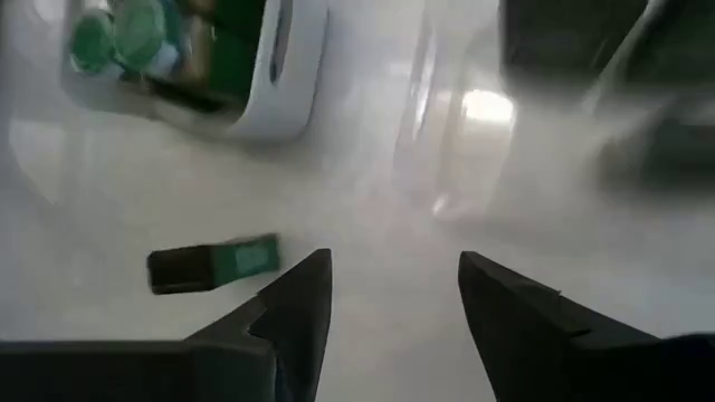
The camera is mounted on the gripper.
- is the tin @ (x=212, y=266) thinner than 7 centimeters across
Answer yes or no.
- yes
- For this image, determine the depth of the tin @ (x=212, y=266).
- 24.3 centimeters
